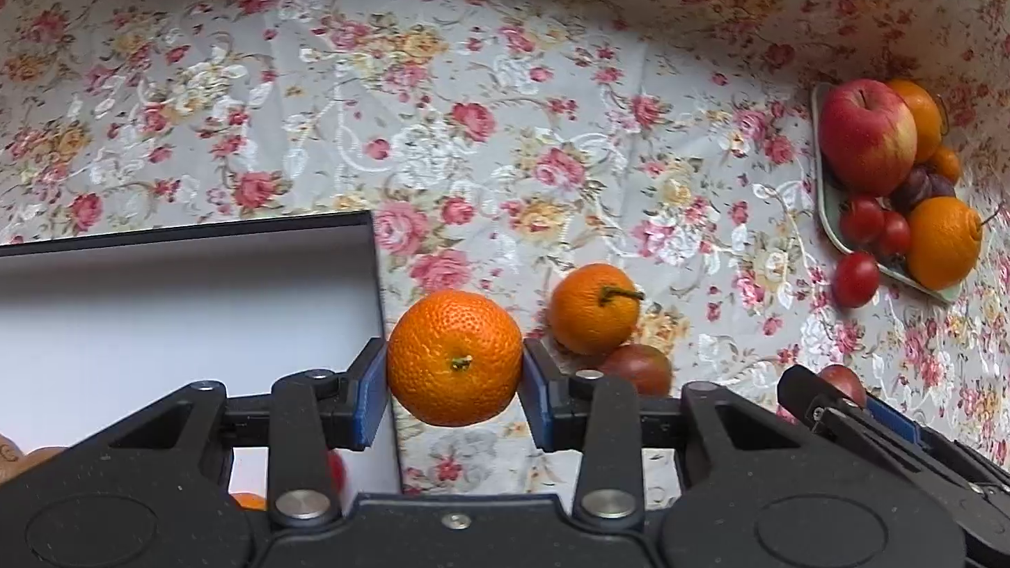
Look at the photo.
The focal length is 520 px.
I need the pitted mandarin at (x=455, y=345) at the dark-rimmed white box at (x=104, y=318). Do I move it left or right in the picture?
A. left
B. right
A.
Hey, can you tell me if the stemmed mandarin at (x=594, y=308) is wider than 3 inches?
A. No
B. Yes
A.
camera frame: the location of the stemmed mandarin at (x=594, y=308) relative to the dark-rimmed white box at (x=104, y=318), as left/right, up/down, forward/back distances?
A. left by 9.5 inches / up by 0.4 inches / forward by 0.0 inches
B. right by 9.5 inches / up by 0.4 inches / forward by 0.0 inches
B.
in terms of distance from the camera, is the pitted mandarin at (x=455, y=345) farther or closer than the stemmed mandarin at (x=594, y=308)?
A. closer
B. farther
A.
